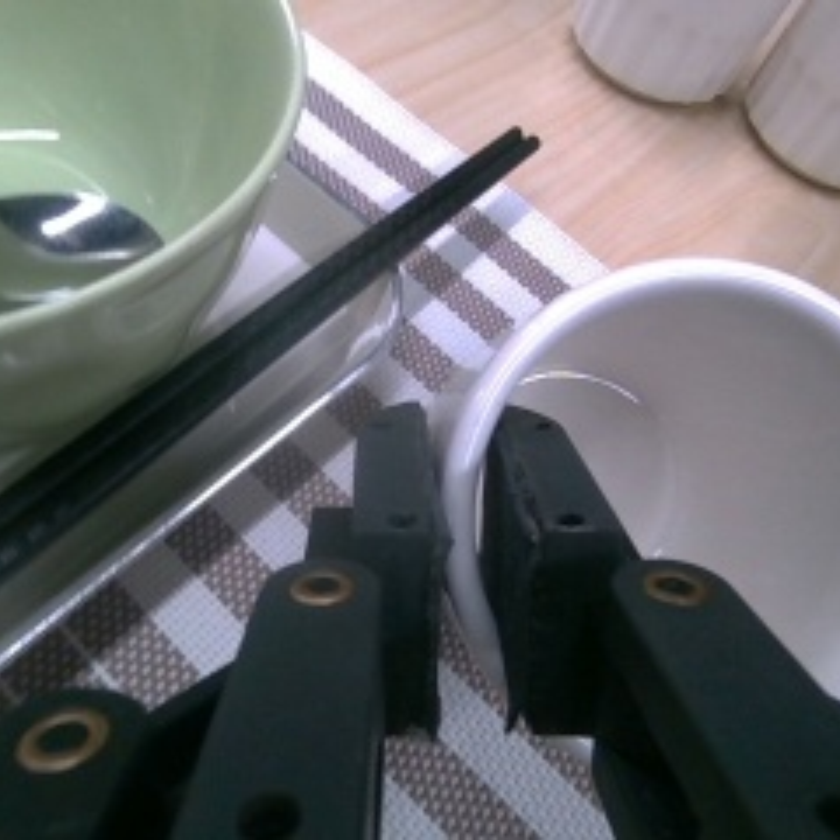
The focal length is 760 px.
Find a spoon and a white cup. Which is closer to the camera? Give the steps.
Spoon: at (1, 253), depth ≈ 13.9 cm
White cup: at (673, 47), depth ≈ 23.9 cm
Comparison: 13.9 < 23.9
Closer: spoon
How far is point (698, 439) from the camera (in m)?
0.159
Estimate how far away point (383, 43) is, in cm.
24.5
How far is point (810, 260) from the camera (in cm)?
23.7
